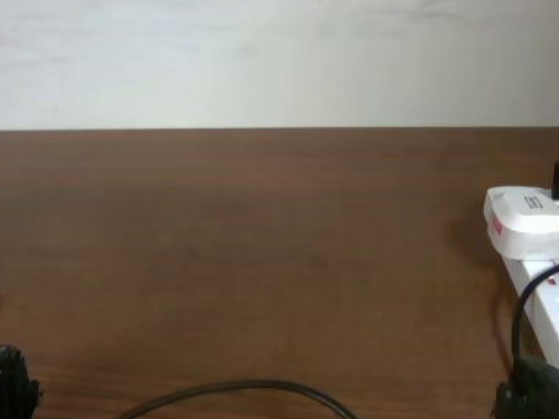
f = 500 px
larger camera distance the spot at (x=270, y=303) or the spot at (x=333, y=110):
spot at (x=333, y=110)
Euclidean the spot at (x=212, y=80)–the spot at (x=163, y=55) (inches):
2.5
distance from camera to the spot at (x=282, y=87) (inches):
23.6
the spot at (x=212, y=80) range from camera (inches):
23.6
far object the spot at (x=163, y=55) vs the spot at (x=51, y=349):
spot at (x=163, y=55)
